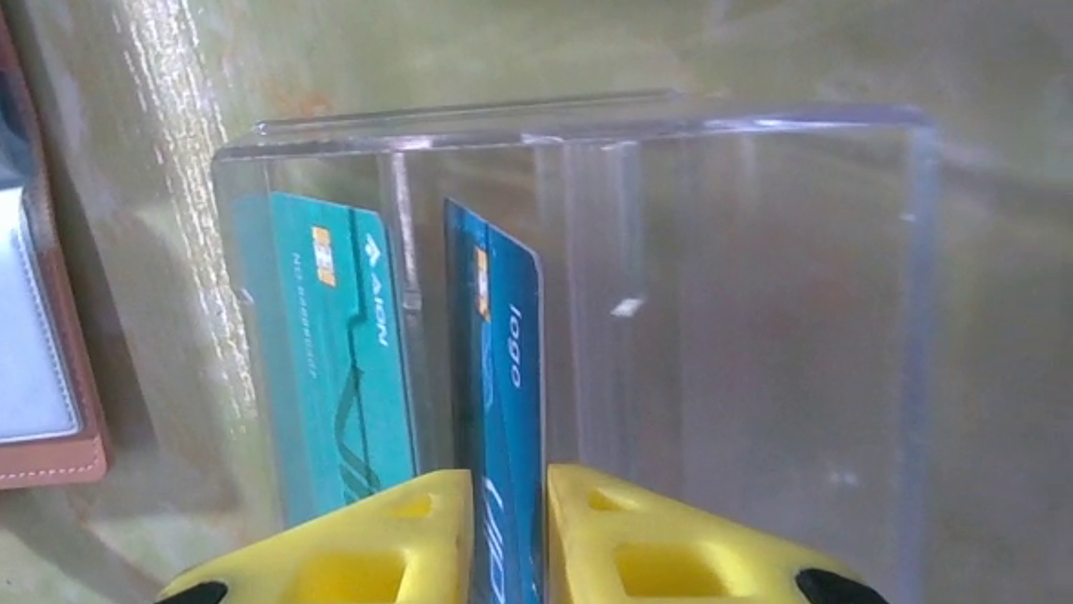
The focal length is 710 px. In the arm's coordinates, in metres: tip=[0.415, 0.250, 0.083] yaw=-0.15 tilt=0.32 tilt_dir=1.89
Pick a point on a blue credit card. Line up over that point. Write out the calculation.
Blue credit card: pixel (493, 271)
Going straight down, the gripper lands at: (517, 471)
Error right in the image ≈ -0.003 m
Error up in the image ≈ 0.028 m
Image right, in the arm's axes = (cos(yaw), sin(yaw)) = (cos(-0.15), sin(-0.15)) = (0.989, -0.149)
Image up, in the arm's axes = (-sin(yaw), cos(yaw)) = (0.149, 0.989)
Move = error right · image right + error up · image up = -0.003 · (0.989, -0.149) + 0.028 · (0.149, 0.989) = (0.001, 0.028) m
New position = tip + move = (0.415, 0.250) + (0.001, 0.028) = (0.416, 0.278) m
Distance to move = √(0.001² + 0.028²) = 0.028 m
Lined up before moving (within 0.02 m)? 0.028 ≥ 0.02, so no
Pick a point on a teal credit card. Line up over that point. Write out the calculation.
Teal credit card: pixel (319, 275)
Going straight down, the gripper lands at: (517, 471)
Error right in the image ≈ -0.041 m
Error up in the image ≈ 0.021 m
Image right, in the arm's axes = (cos(yaw), sin(yaw)) = (cos(-0.15), sin(-0.15)) = (0.989, -0.149)
Image up, in the arm's axes = (-sin(yaw), cos(yaw)) = (0.149, 0.989)
Move = error right · image right + error up · image up = -0.041 · (0.989, -0.149) + 0.021 · (0.149, 0.989) = (-0.037, 0.027) m
New position = tip + move = (0.415, 0.250) + (-0.037, 0.027) = (0.378, 0.277) m
Distance to move = √((-0.037)² + 0.027²) = 0.046 m
Lined up before moving (within 0.02 m)? 0.046 ≥ 0.02, so no
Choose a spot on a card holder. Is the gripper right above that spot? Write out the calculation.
Card holder: pixel (4, 402)
Going straight down, the gripper lands at: (517, 471)
Error right in the image ≈ -0.135 m
Error up in the image ≈ -0.016 m (measured in the arm's xy plane; from this camera angle, the point appears above the landing spot)
Image right, in the arm's axes = (cos(yaw), sin(yaw)) = (cos(-0.15), sin(-0.15)) = (0.989, -0.149)
Image up, in the arm's axes = (-sin(yaw), cos(yaw)) = (0.149, 0.989)
Move = error right · image right + error up · image up = -0.135 · (0.989, -0.149) + (-0.016) · (0.149, 0.989) = (-0.136, 0.004) m
New position = tip + move = (0.415, 0.250) + (-0.136, 0.004) = (0.279, 0.254) m
Distance to move = √((-0.136)² + 0.004²) = 0.136 m
Lined up (within 0.02 m)? 0.136 ≥ 0.02, so no
